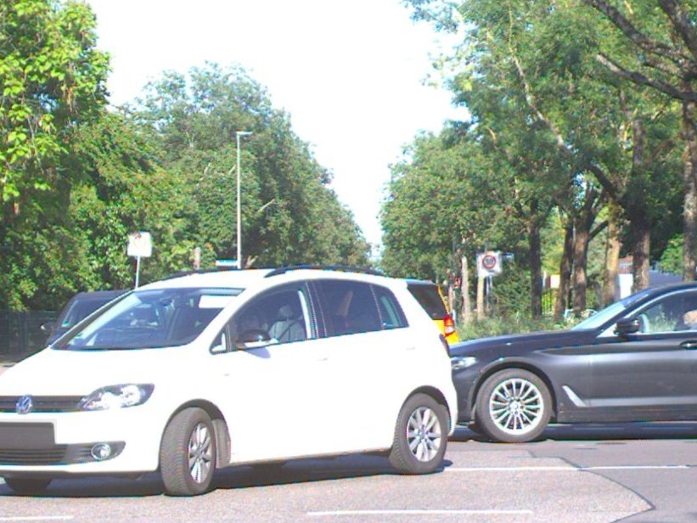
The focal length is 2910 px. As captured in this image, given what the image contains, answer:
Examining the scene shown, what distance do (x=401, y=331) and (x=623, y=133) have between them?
4403 cm

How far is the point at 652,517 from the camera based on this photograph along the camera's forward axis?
1820 centimetres

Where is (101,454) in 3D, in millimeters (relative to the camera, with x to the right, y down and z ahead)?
(-1709, 1331, 20188)

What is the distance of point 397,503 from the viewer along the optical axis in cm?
1929

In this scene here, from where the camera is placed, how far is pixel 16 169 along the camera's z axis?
54.2 meters

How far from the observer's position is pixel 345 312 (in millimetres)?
21535

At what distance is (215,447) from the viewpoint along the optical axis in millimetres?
20203

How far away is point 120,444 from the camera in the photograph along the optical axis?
65.8 feet

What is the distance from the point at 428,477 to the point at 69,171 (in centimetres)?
3428

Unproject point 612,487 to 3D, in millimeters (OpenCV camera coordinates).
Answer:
(1868, 1591, 20500)

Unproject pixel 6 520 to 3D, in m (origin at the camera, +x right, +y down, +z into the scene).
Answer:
(-2.17, 1.64, 18.52)

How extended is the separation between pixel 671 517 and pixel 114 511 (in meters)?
3.69

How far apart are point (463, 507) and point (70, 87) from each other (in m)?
36.7

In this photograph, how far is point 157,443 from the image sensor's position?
1998cm

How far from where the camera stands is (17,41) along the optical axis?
53.2 metres

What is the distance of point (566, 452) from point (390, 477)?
282cm

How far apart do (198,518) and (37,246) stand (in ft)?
162

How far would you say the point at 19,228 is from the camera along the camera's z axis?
64644 millimetres
